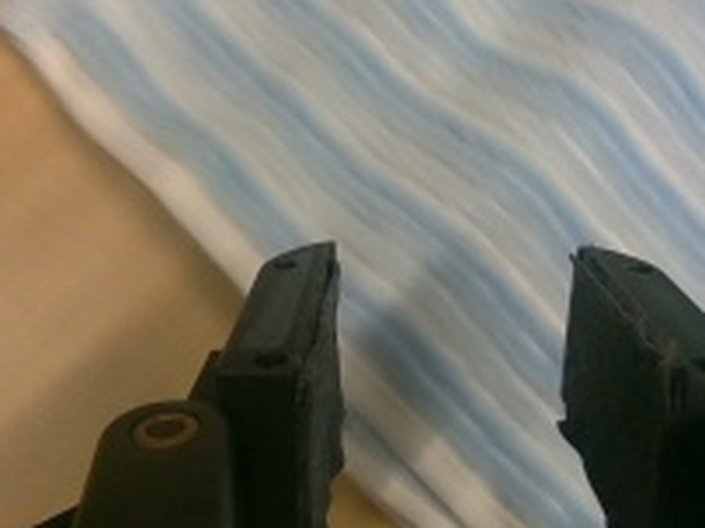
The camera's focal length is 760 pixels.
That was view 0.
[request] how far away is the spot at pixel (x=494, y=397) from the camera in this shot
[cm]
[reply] 15 cm.
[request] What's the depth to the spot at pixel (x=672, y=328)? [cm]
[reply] 8 cm.
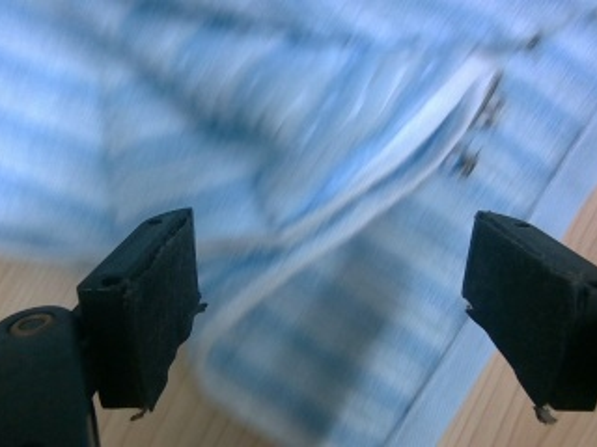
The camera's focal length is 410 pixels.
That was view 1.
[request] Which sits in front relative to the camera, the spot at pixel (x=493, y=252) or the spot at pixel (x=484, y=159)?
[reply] The spot at pixel (x=493, y=252).
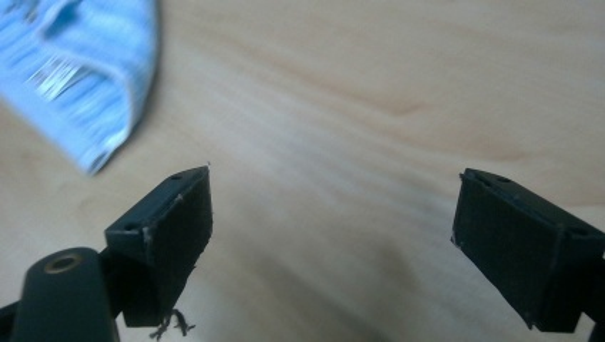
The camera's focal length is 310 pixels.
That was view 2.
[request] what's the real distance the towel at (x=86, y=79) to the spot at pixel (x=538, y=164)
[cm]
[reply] 24 cm.
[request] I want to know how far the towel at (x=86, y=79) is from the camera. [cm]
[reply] 17 cm.
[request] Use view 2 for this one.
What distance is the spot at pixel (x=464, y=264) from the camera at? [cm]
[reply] 12 cm.
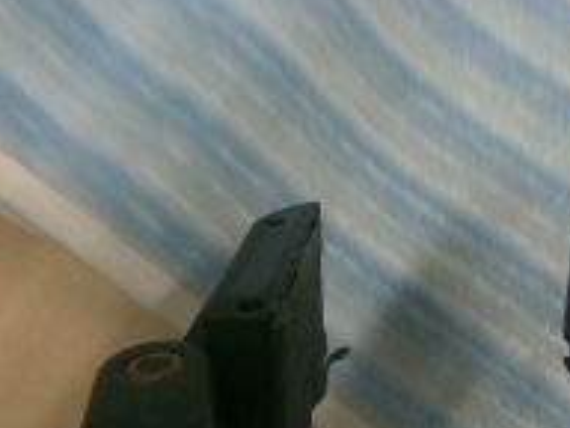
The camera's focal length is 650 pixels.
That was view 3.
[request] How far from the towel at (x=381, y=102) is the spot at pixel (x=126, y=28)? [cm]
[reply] 6 cm.
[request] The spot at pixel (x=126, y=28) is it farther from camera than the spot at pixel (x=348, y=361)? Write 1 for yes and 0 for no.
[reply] 1
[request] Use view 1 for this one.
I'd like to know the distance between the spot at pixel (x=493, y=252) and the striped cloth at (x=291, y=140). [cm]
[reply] 8 cm.
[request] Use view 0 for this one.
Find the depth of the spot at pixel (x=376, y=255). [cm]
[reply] 16 cm.
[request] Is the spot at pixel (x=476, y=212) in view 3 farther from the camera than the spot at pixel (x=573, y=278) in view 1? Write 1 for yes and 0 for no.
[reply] 1
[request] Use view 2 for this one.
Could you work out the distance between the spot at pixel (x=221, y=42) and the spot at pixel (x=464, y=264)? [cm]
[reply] 17 cm.
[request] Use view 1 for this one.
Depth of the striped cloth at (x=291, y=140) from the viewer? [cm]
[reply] 14 cm.
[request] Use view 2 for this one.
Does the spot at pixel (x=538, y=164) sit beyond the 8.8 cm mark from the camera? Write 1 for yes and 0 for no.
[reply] 1
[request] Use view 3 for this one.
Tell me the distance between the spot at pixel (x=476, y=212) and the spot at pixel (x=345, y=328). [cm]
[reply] 4 cm.
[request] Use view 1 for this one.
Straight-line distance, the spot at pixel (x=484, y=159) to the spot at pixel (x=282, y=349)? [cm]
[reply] 10 cm.
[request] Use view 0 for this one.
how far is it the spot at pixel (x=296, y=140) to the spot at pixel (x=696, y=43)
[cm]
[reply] 9 cm.
